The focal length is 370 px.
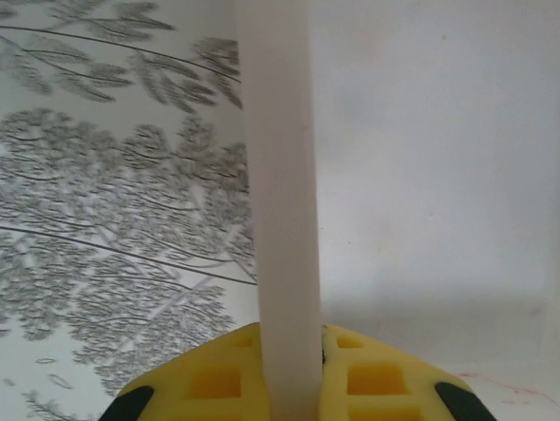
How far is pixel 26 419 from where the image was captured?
0.138m

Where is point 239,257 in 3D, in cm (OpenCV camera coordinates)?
(-1.5, 1.7, 13.7)

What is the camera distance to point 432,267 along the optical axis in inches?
5.96

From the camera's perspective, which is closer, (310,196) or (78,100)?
(310,196)

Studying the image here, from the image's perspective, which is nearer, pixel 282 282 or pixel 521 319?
pixel 282 282

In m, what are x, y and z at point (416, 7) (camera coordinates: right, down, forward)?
(0.048, -0.071, 0.127)

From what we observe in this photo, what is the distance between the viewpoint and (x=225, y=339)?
82 millimetres

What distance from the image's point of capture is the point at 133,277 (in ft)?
0.434

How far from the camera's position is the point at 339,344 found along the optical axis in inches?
3.09

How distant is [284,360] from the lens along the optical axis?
65 mm

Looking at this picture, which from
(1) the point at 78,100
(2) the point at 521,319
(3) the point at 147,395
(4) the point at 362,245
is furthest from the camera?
(2) the point at 521,319

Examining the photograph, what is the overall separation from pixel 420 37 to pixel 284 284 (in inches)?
4.39

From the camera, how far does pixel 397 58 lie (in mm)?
130

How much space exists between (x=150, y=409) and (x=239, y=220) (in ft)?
0.264

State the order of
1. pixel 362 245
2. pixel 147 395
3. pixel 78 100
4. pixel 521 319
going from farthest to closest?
pixel 521 319
pixel 362 245
pixel 78 100
pixel 147 395

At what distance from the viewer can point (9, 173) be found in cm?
11.9

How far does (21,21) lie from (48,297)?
0.291 feet

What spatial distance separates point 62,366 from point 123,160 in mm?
79

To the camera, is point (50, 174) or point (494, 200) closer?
point (50, 174)

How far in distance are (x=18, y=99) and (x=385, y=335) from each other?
0.158 meters

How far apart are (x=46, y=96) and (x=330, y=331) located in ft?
0.360

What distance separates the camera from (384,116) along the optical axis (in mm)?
134

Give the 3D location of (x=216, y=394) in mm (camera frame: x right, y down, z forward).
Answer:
(-12, 35, 71)
